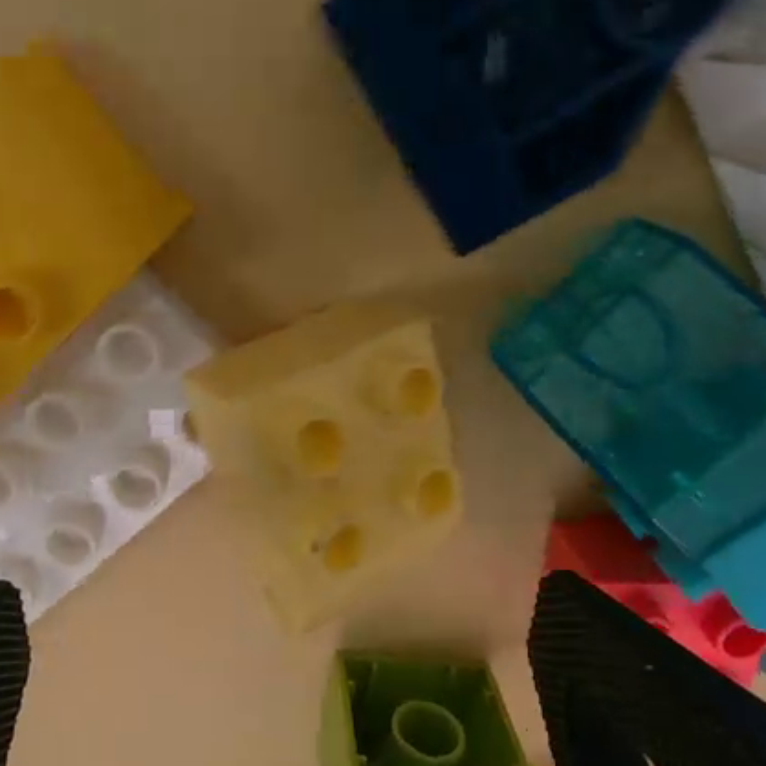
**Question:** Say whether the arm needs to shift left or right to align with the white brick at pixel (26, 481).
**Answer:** left

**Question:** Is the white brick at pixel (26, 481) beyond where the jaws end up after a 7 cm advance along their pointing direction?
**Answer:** no

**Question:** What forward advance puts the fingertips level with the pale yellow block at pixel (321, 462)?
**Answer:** 16 mm

